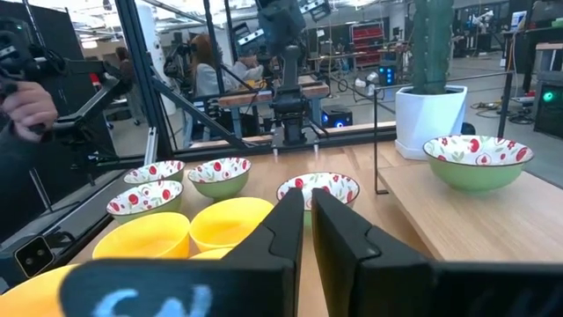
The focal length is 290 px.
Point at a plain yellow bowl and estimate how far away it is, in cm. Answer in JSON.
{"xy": [223, 224], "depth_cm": 46.0}
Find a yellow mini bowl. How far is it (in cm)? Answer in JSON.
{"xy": [30, 299], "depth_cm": 32.2}
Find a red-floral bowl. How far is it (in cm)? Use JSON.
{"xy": [476, 157], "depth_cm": 43.3}
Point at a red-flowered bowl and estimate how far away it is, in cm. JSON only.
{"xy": [332, 181], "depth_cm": 48.3}
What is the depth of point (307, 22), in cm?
53.4
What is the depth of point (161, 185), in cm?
57.3
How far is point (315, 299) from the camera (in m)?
0.318
